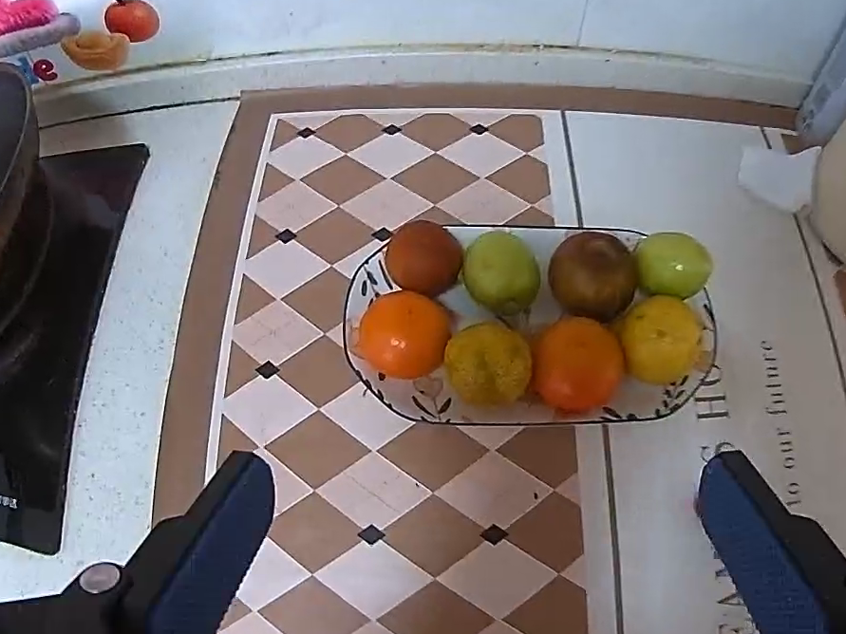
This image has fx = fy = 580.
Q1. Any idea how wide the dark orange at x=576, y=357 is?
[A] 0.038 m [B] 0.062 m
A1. B

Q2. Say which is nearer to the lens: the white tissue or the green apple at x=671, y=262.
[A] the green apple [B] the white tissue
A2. A

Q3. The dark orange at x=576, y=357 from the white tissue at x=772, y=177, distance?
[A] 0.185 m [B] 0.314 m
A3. B

